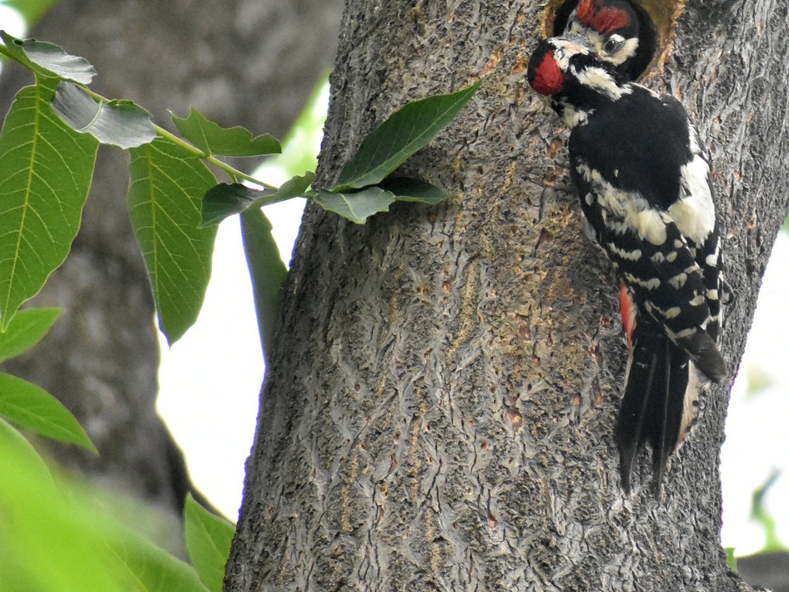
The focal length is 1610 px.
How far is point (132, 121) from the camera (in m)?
0.70
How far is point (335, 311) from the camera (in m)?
0.79
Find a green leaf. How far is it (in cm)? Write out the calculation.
Location: (34, 197)
Edge pixels: (7, 321), (50, 87)
Size in pixels = √((50 - 7)² + (321 - 87)²) = 238 px
True size ≈ 10.5 cm
Depth = focal length × true size / size in pixels = 1610 × 10.5 / 238 = 71.0 cm
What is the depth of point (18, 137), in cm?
70.8
